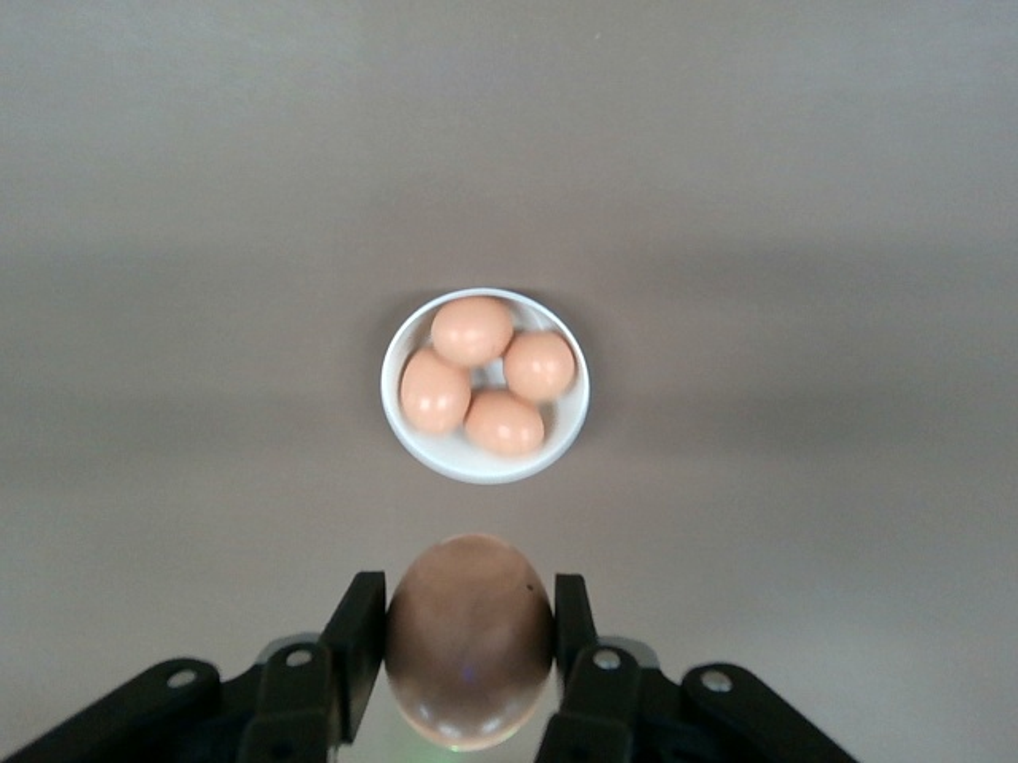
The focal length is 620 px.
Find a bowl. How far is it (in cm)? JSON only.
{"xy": [454, 457], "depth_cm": 38.2}
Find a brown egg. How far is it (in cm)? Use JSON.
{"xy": [471, 326], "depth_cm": 34.0}
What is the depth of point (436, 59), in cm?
33.1
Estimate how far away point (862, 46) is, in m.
0.327
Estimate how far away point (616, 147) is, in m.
0.348
